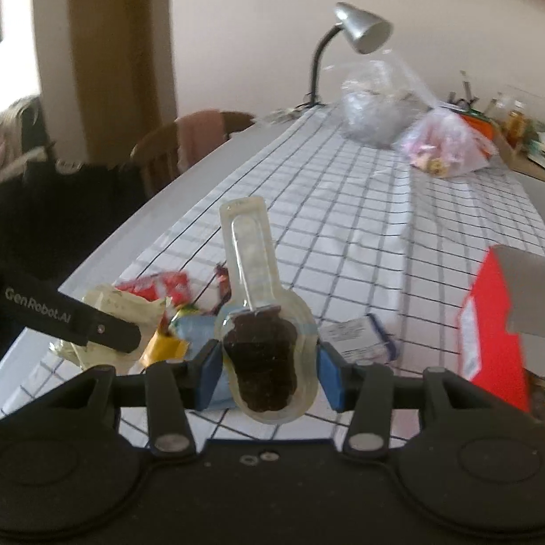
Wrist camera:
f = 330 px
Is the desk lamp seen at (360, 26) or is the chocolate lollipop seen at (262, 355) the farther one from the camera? The desk lamp.
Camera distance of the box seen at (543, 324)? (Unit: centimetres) 30.2 centimetres.
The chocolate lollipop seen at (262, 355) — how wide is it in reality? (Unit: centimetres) 2.7 centimetres.
